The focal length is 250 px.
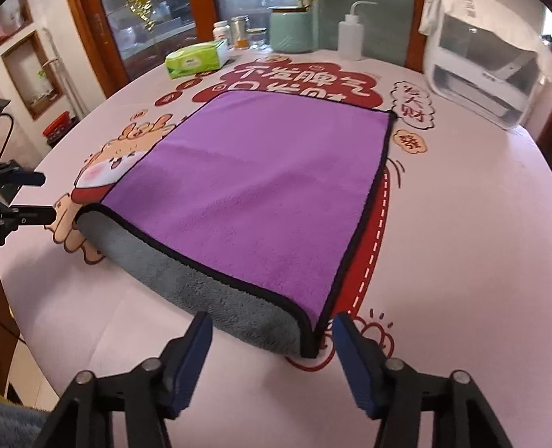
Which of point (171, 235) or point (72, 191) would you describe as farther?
point (72, 191)

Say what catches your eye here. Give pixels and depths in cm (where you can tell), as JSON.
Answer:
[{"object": "squeeze bottle", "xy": [352, 34]}, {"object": "table", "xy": [472, 257], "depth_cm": 18.7}, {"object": "towel", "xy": [255, 188], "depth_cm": 24.2}, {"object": "white appliance", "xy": [484, 68]}, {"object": "green tissue box", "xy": [197, 58], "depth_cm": 45.8}]

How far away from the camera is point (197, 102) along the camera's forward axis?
1.268ft

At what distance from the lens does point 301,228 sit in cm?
21.3

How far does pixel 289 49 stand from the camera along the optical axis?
520 mm

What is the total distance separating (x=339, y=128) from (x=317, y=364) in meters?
0.274

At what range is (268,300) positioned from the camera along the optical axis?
173mm

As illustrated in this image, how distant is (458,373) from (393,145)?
0.287 m

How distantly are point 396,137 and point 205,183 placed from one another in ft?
0.839

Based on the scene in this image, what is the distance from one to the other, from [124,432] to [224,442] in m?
0.090

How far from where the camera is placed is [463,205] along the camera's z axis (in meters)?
0.224

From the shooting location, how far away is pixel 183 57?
45.0cm

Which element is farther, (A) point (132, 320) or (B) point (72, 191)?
(B) point (72, 191)

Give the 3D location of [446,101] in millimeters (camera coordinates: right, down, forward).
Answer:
(366, -278, 388)

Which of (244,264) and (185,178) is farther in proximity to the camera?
(185,178)

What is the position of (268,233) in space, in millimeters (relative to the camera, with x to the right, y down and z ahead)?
(-7, 8, 211)

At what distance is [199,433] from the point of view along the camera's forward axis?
12.2 cm

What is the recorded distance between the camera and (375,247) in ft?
0.661
